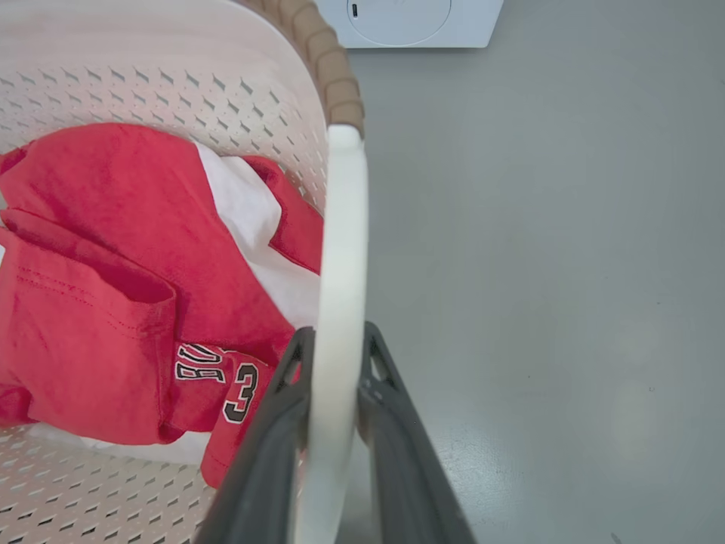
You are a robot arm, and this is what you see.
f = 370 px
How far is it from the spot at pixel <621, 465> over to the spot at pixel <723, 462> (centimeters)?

5.6 cm.

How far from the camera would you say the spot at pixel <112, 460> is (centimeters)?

19.1 cm.

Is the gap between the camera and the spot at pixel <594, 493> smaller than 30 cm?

Yes.

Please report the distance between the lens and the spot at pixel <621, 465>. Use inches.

8.9 in.

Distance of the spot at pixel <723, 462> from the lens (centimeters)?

22.0 cm.

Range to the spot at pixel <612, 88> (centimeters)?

25.1 cm.

